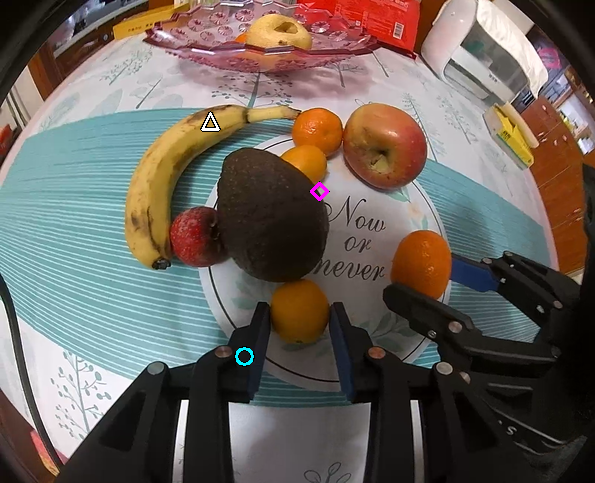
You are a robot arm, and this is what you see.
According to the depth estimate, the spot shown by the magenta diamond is 16.6 centimeters from the camera.
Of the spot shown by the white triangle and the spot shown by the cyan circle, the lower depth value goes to the spot shown by the cyan circle.
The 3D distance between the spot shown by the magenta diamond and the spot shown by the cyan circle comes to 12.8 centimeters.
